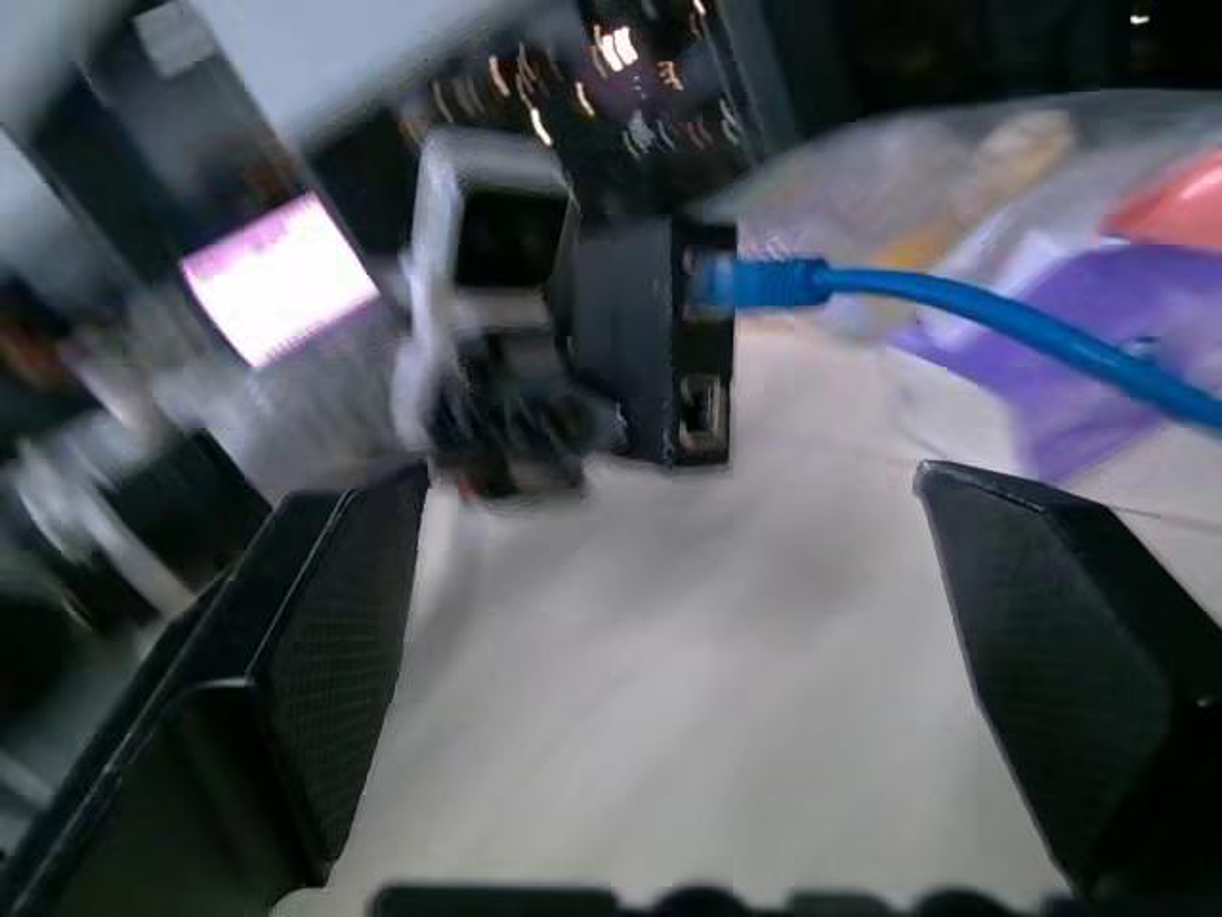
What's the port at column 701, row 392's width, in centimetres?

1.2cm

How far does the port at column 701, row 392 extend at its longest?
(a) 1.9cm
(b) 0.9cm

(a)

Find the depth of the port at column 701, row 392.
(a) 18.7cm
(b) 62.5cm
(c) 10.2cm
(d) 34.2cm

(a)

